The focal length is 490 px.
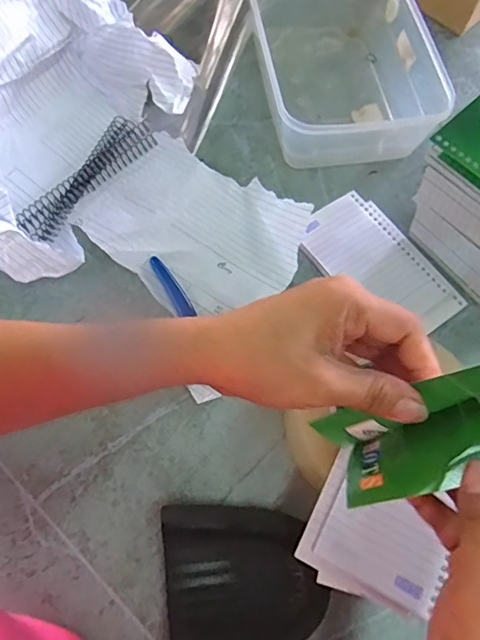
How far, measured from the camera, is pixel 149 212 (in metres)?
0.446

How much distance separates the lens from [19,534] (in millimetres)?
348

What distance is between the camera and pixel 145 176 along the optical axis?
1.532 feet

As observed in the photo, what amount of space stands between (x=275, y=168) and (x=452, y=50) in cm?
28.4

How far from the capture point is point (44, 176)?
1.600 ft

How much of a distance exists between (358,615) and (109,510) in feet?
0.605

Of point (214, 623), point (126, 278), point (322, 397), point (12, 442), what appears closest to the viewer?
point (322, 397)

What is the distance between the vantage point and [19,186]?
451 millimetres

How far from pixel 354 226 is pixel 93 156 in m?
0.250

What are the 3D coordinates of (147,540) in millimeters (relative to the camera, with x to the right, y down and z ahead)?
(-65, 154, 350)

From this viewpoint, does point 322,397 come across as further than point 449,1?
No

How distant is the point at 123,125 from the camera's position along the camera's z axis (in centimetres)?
47.6

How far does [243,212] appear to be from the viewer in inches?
17.63

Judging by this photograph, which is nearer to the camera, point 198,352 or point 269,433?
point 198,352

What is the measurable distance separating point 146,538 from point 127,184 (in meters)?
0.304

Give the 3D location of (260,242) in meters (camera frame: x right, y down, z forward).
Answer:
(0.018, -0.069, 0.438)

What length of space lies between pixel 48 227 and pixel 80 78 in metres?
0.165

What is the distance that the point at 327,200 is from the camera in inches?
18.21

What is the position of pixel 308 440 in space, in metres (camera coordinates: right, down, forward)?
(0.052, 0.091, 0.375)

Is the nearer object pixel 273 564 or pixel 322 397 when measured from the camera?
pixel 322 397

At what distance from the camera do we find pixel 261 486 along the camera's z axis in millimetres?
367

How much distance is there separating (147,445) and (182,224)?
192 millimetres

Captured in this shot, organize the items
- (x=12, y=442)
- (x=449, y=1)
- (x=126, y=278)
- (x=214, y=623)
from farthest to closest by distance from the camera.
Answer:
(x=449, y=1) > (x=126, y=278) > (x=12, y=442) > (x=214, y=623)
